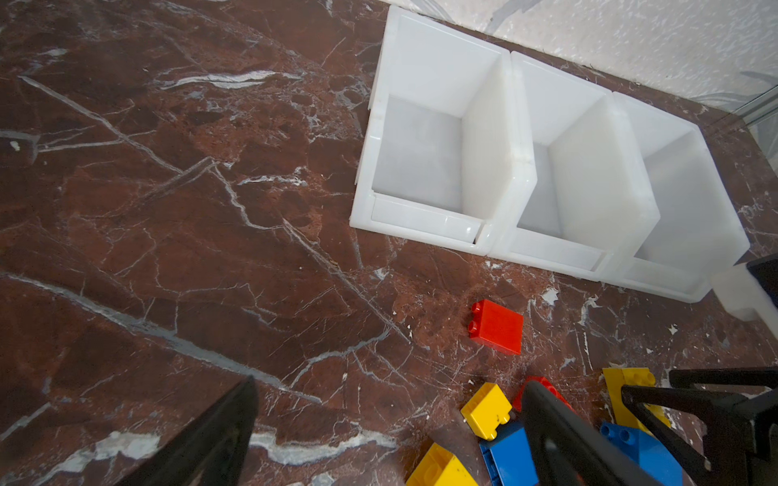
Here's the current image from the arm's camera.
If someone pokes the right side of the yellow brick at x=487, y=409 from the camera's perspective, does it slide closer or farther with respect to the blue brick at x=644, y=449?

farther

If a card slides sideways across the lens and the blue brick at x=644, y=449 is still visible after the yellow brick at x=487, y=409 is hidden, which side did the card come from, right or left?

left

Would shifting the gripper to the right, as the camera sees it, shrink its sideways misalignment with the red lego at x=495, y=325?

yes

